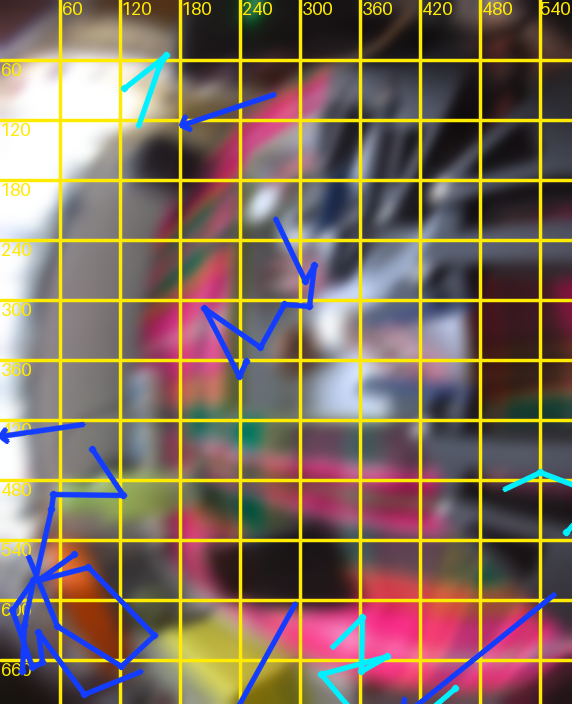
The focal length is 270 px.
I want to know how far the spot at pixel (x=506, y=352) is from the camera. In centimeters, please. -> 11
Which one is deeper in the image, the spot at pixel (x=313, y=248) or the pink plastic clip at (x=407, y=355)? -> spot at pixel (x=313, y=248)
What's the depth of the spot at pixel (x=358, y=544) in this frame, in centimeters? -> 14
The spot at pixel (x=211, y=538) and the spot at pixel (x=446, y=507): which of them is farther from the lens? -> spot at pixel (x=211, y=538)
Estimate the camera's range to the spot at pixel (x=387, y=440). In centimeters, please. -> 14
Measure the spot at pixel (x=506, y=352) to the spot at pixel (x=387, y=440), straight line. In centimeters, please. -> 8
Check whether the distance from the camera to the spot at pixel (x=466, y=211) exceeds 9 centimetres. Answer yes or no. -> no
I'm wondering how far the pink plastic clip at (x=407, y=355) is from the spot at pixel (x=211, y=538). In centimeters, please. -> 27
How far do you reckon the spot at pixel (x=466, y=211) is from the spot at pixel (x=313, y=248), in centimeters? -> 12
